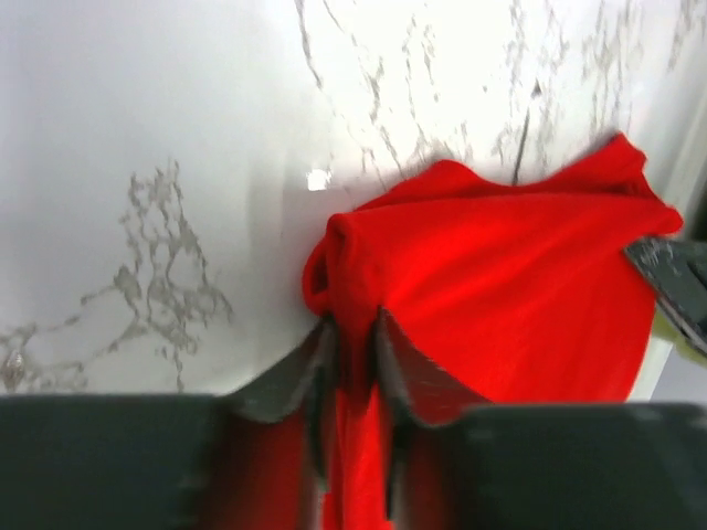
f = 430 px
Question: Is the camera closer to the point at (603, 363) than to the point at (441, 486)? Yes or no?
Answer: No.

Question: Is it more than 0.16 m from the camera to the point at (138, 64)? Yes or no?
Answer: No.

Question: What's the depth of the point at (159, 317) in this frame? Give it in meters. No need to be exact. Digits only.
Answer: 0.11

